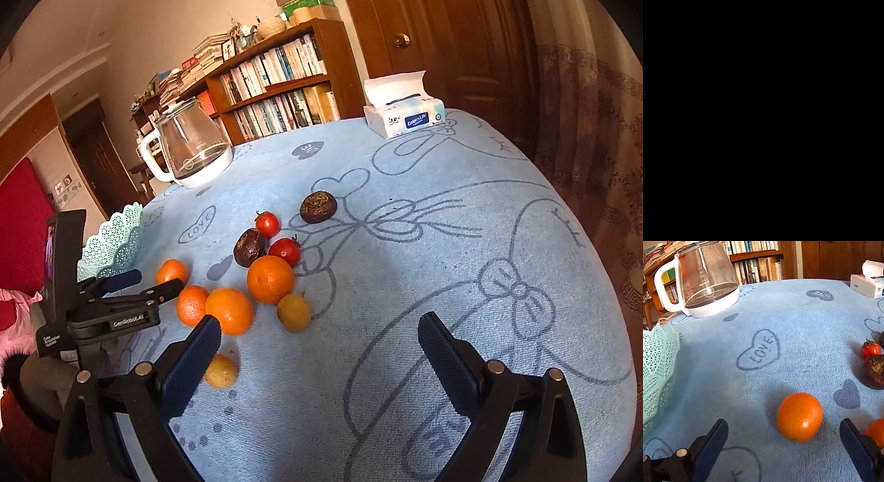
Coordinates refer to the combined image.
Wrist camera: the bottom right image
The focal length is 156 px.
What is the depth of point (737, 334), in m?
0.234
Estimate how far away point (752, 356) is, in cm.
20.0
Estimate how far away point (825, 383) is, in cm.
16.5
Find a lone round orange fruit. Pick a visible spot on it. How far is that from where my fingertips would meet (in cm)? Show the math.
Where the fingertips would meet: at (782, 418), depth ≈ 13.1 cm
Lone round orange fruit: at (799, 416), depth ≈ 11.1 cm
Ahead = object depth - fingertip depth = 11.1 - 13.1 = -2.0 cm
Right of the fingertips ≈ 1.3 cm
Down from the fingertips ≈ -0.7 cm
Straight-line distance = sqrt(ahead^2 + right^2 + down^2) = sqrt((-2.0)^2 + 1.3^2 + (-0.7)^2) = 2.5 cm
